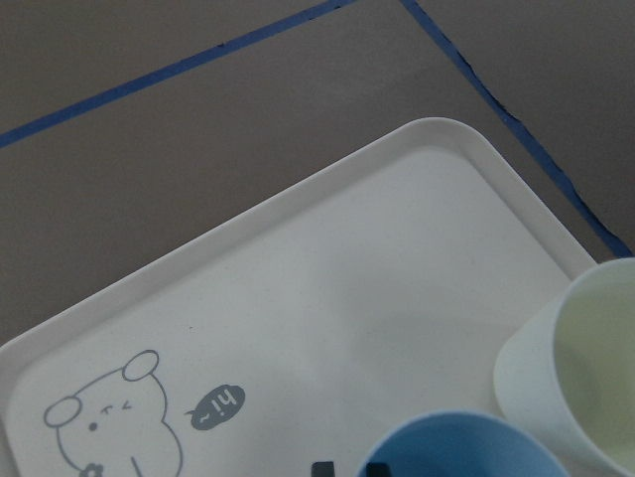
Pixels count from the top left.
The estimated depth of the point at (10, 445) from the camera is 21.7 cm.
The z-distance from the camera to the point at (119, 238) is 26.2 cm.
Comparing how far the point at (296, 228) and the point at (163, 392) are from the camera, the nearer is the point at (163, 392).
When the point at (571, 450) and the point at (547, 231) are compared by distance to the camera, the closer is the point at (571, 450).
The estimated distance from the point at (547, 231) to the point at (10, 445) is 29.5 cm.
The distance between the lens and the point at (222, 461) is 21.7 cm.
